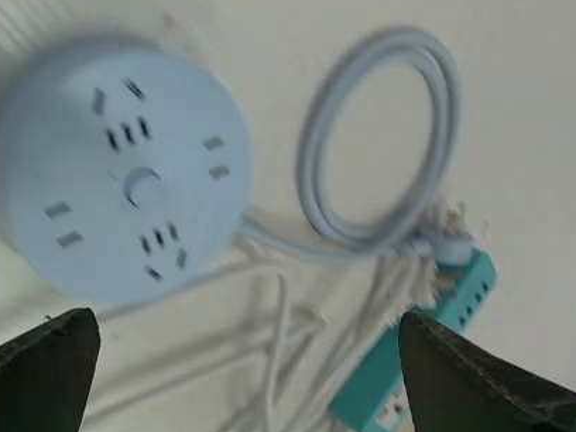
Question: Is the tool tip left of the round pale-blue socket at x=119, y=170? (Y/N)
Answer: N

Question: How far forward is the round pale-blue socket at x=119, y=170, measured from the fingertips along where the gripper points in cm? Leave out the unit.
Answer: 7.2

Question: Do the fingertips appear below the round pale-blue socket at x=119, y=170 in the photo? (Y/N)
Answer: Y

